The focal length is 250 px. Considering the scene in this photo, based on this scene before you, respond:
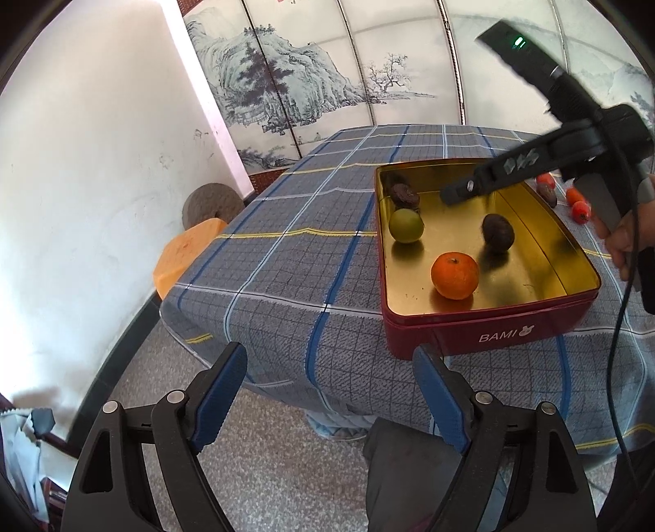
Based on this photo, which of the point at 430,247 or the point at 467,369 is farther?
the point at 430,247

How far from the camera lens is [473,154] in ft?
1.262

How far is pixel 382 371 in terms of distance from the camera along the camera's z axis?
17.0 cm

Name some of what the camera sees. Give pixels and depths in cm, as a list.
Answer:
- dark fruit [497, 232]: 19.3 cm
- tablecloth [287, 262]: 28.2 cm
- orange [454, 275]: 17.3 cm

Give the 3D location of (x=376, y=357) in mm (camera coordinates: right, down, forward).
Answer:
(36, 59, 178)

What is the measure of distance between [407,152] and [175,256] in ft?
2.592

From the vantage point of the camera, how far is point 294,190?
435mm

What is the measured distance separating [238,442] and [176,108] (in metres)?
1.833

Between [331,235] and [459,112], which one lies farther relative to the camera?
[459,112]

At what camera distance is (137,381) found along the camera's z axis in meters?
1.005

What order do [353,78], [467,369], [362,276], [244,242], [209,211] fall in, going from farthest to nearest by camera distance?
[209,211] > [353,78] > [244,242] > [362,276] > [467,369]

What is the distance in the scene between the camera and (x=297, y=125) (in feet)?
4.142

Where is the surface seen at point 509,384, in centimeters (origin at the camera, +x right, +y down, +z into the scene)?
(12.5, 7.4, 12.9)

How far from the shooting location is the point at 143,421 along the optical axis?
2.23 inches

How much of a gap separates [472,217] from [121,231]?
5.057 ft

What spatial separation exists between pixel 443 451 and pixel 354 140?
664 mm

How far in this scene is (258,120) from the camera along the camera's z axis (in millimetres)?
1304

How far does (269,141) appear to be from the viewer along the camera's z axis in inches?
55.26
